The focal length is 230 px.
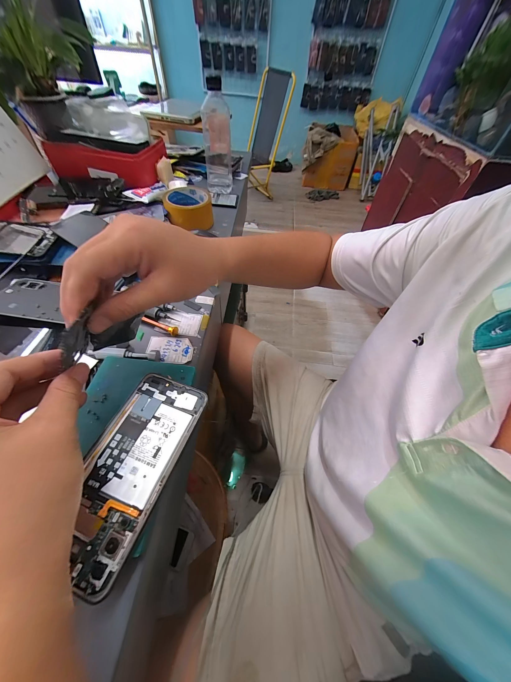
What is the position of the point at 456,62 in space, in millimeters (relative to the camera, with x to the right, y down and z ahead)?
(838, -1163, 957)

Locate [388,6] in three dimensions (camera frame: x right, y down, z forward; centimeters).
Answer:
(90.0, -226.4, 155.0)

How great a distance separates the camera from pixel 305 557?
0.347 meters

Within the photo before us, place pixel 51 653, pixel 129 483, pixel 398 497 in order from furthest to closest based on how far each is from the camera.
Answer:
pixel 398 497 → pixel 129 483 → pixel 51 653

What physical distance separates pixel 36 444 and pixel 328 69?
2971 millimetres

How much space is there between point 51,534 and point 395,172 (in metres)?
1.877

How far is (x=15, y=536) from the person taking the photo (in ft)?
0.369

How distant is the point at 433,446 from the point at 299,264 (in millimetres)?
278

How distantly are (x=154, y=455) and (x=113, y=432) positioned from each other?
4.5 cm

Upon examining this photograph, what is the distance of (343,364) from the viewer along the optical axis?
3.774 ft

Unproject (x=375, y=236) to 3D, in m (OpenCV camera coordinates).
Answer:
(0.167, -0.144, 0.318)

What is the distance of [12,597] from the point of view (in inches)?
4.09

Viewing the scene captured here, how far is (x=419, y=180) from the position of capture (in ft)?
3.429

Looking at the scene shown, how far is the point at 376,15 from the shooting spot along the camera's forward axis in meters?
1.594

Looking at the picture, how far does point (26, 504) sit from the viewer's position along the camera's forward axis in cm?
11.9

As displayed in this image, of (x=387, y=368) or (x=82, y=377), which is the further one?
(x=387, y=368)

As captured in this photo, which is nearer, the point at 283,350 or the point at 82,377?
the point at 82,377

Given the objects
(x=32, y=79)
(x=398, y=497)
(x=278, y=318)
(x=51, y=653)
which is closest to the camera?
(x=51, y=653)

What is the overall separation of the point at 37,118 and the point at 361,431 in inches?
35.11

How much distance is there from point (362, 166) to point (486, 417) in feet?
8.563

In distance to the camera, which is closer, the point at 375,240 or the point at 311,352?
the point at 375,240

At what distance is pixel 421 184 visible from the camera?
1.034 metres

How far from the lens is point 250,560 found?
1.158 ft
